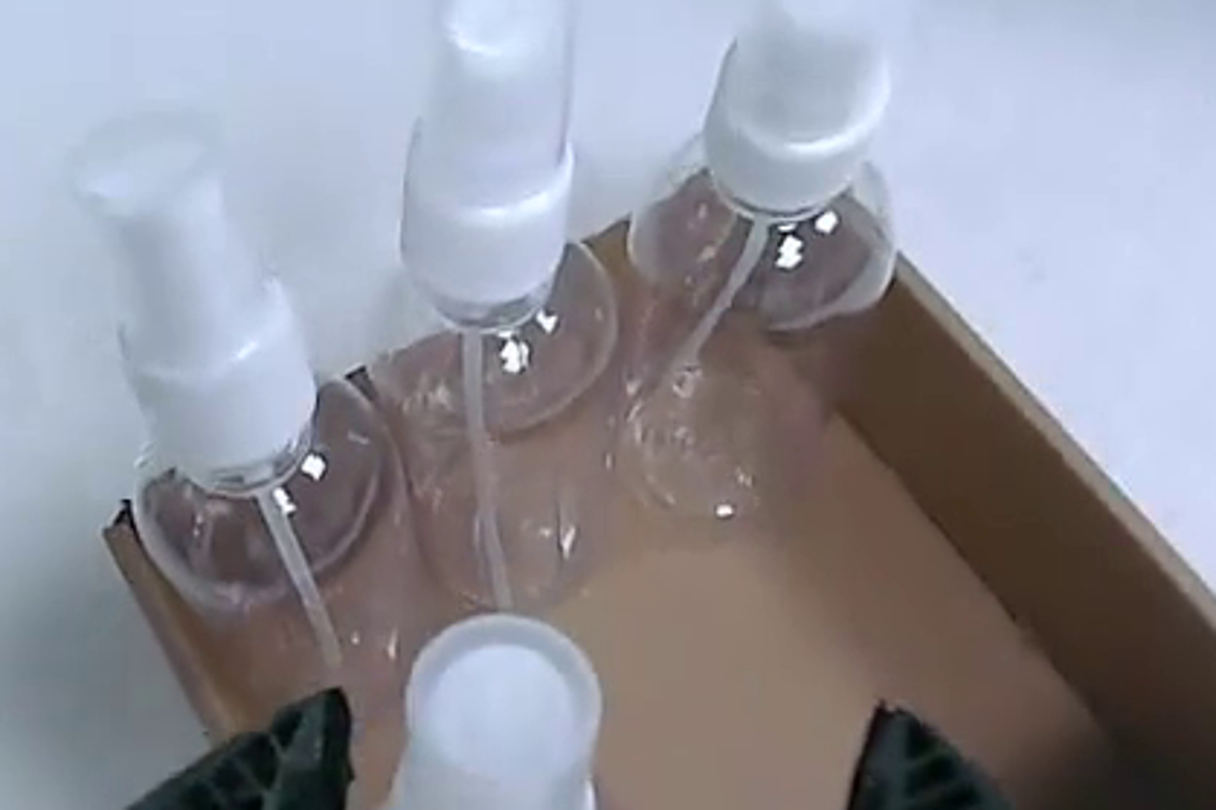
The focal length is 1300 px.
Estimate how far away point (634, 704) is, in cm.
27.7
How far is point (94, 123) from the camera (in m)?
0.338
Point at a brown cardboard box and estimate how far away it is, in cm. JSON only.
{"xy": [964, 576], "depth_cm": 28.4}
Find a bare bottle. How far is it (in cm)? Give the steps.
Position in the image: (764, 248)
Endpoints: (668, 175), (892, 271)
Span in pixels = sqrt((892 - 668)^2 + (271 - 175)^2) = 244 px
Physical span ≈ 4.3 cm
Distance from the camera = focal length * physical span / span in pixels = 1300 * 4.3 / 244 = 22.9 cm
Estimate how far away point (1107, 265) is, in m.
0.309
